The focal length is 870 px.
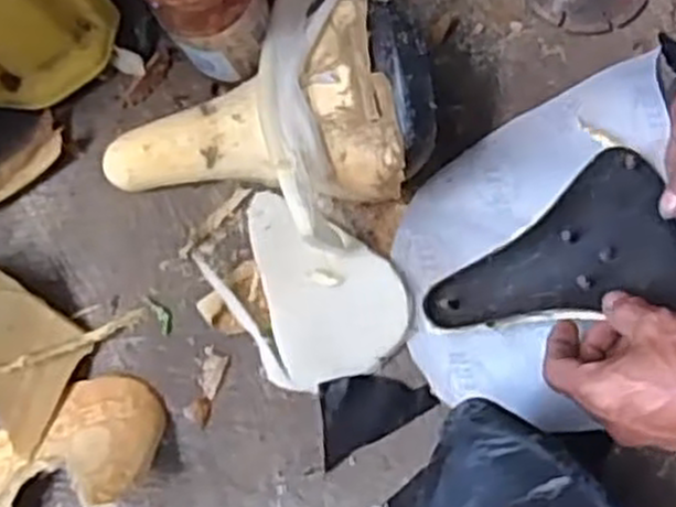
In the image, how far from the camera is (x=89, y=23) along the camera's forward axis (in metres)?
0.626

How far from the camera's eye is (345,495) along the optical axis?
0.579 metres

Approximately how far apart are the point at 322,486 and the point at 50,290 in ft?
0.746

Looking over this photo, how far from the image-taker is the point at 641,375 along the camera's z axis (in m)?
0.460

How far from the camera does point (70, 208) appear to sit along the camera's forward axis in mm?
642

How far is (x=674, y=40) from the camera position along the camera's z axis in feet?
1.981

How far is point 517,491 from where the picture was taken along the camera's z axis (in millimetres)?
487

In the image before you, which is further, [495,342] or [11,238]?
[11,238]

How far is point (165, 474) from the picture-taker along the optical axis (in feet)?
1.961

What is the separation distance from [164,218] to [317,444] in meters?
0.189

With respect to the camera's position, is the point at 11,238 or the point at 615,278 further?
the point at 11,238

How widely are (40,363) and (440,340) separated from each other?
0.255m

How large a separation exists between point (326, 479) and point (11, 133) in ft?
1.073

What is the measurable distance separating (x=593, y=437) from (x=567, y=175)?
0.176 m

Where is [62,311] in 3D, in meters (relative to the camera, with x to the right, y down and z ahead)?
(-0.179, 0.036, 0.621)

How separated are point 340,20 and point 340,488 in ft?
0.987

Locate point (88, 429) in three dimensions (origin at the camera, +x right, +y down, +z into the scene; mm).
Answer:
(-149, 106, 584)

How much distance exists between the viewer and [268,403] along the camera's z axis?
599 millimetres

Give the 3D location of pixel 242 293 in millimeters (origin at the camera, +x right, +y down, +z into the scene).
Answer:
(-60, 25, 601)

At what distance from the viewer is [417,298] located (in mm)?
582
